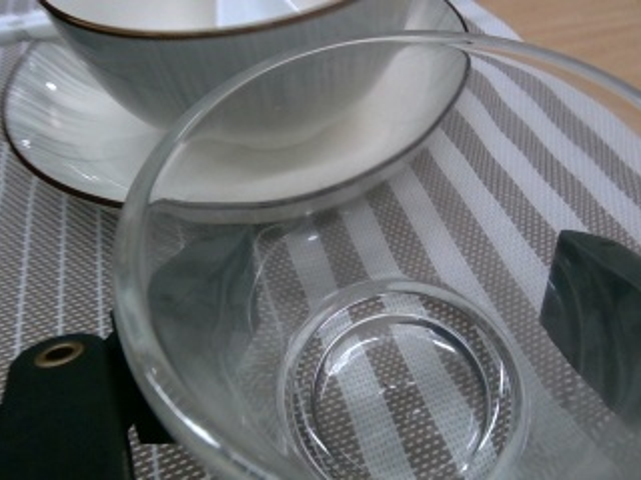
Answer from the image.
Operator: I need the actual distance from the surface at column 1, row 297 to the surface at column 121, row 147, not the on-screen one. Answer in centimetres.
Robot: 6.9 cm
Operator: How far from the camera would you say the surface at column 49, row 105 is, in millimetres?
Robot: 179 mm
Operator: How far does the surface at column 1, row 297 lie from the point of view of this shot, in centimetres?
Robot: 16.0 cm
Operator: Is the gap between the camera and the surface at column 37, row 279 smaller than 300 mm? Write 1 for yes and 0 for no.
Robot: 1
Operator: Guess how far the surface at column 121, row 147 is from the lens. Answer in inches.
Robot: 7.3 in
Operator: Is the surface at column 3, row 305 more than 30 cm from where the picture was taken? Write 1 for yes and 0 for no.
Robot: 0
